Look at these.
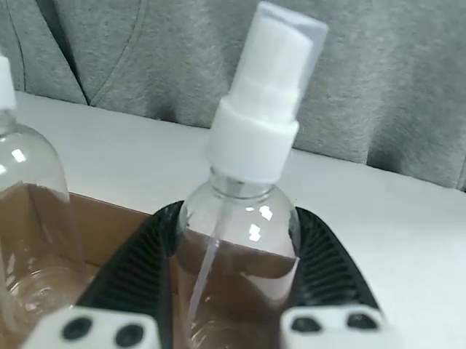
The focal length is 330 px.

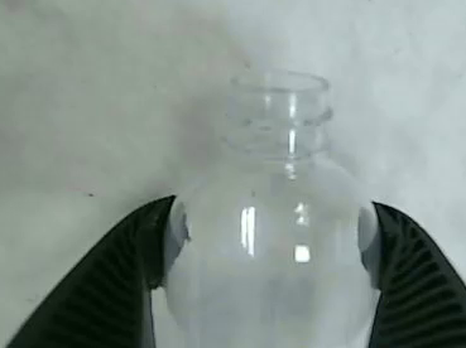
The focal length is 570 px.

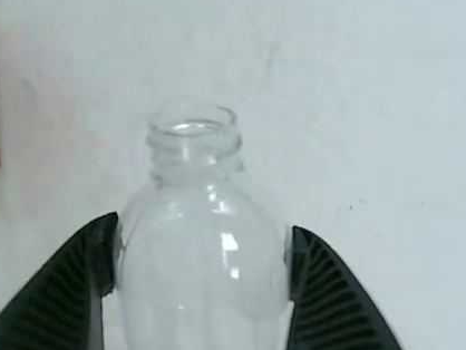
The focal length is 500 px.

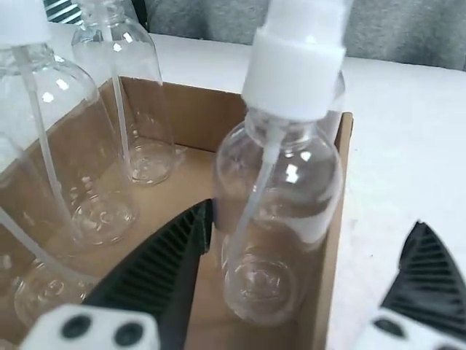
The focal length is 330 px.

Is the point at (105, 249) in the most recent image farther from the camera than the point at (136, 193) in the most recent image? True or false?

false

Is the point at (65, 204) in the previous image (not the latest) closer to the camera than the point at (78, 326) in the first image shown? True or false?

false

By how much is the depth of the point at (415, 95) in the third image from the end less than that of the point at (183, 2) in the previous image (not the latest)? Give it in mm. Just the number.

107

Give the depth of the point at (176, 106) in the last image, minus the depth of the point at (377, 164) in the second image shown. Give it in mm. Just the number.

81

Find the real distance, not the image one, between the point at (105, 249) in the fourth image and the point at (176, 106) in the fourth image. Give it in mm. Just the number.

108

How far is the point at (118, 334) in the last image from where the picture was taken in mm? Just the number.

72

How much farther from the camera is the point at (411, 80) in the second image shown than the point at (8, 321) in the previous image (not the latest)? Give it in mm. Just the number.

55

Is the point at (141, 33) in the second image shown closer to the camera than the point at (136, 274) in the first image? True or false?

false

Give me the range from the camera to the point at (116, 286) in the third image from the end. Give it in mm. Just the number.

110

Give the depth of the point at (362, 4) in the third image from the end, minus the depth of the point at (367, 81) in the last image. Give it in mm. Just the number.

-207

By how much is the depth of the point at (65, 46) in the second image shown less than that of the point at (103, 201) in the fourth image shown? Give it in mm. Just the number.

61

